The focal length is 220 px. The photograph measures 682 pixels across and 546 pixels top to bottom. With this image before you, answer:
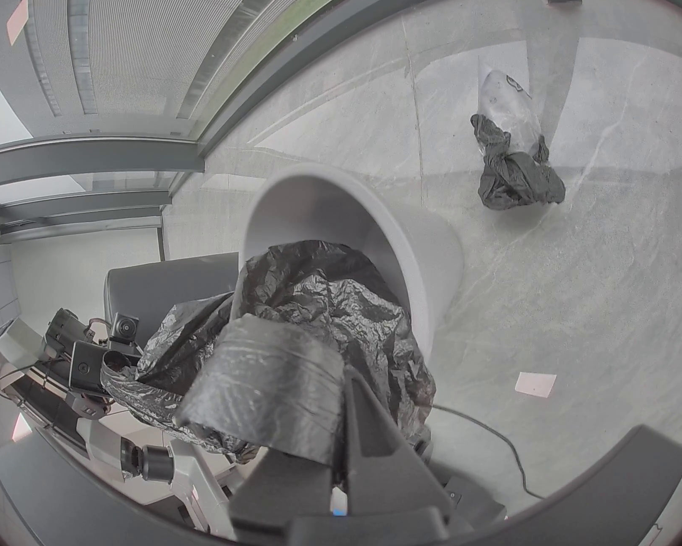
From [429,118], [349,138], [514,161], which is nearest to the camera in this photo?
[514,161]

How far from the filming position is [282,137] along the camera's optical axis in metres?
0.51

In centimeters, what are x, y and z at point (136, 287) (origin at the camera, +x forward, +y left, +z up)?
(34.9, 42.4, -3.7)

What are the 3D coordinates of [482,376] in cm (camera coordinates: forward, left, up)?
(30.5, -23.0, -17.2)

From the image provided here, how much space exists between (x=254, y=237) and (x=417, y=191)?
0.25 m

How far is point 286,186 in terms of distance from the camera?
0.591ft

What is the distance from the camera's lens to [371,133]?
346 millimetres

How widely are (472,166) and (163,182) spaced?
2411 millimetres

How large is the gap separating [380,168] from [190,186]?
4.905 feet

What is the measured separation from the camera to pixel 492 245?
0.27 metres

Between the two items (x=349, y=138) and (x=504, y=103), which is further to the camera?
(x=349, y=138)

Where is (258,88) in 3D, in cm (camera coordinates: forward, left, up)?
(48.1, 23.8, 53.1)

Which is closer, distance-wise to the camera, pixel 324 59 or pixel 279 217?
pixel 279 217

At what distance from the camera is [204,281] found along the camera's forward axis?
0.45 metres

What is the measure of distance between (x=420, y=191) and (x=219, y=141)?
0.95 m

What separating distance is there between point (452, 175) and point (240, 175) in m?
0.71

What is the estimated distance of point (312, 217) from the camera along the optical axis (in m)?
0.25

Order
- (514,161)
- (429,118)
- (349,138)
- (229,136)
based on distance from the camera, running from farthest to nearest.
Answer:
(229,136), (349,138), (429,118), (514,161)

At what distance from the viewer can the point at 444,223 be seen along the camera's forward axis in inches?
11.70

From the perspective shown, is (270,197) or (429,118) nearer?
(270,197)

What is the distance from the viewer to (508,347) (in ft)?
0.89

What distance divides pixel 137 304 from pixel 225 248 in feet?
2.02

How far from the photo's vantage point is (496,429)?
29.3 centimetres
